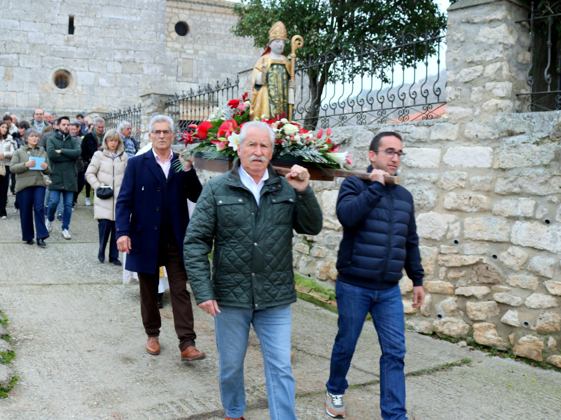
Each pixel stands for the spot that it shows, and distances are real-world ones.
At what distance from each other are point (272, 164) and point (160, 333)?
2149mm

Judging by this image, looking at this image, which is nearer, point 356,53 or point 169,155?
point 169,155

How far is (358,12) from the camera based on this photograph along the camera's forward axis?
12.3m

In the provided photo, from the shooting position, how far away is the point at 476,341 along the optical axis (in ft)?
16.9

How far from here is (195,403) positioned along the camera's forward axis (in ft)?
11.7

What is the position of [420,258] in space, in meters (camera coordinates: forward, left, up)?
(3.58, -0.89, -0.31)

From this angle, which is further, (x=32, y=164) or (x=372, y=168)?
(x=32, y=164)

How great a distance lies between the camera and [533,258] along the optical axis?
4785 millimetres

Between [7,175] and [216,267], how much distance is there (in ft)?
24.8

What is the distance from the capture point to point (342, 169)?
3.83 metres

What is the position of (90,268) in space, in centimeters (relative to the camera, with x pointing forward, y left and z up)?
(694, 242, -75)

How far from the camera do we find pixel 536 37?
6041mm

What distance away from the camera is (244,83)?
8.10 m

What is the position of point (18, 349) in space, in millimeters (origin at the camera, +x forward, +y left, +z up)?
(4224, 2039, -1088)

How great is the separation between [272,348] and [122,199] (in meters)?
1.98

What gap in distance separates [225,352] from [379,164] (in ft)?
4.76

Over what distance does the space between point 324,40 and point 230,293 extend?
993 centimetres

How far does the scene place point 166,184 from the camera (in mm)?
4388

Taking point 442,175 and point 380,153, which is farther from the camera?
point 442,175

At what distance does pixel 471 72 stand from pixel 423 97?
2.24 feet

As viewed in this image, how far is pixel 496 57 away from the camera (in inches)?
202

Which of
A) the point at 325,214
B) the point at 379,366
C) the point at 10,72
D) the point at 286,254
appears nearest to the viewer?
the point at 286,254

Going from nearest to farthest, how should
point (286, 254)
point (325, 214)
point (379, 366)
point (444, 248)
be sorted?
point (286, 254) → point (379, 366) → point (444, 248) → point (325, 214)
